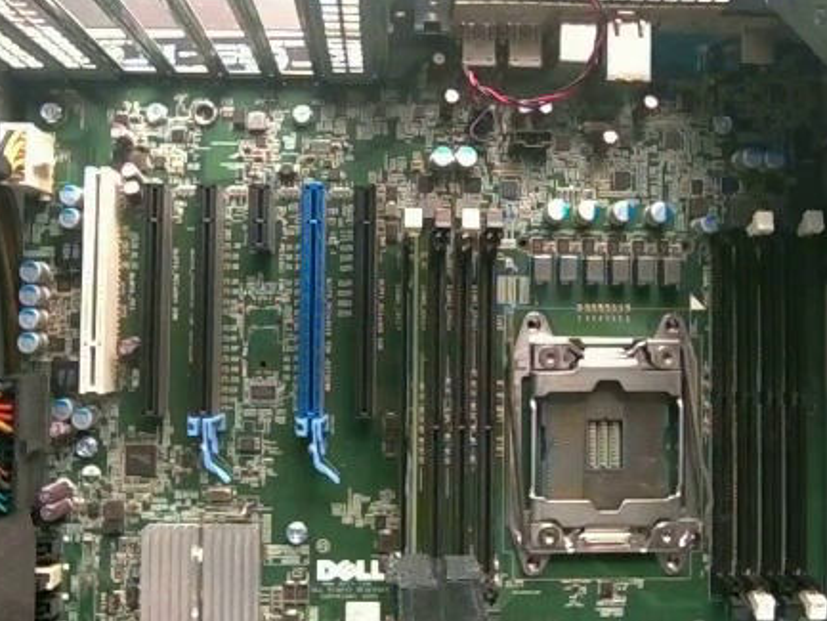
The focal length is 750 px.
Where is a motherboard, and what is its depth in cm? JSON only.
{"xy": [352, 331], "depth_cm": 30.2}
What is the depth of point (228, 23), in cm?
25.1
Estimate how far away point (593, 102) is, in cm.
30.9
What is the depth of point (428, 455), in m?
0.30
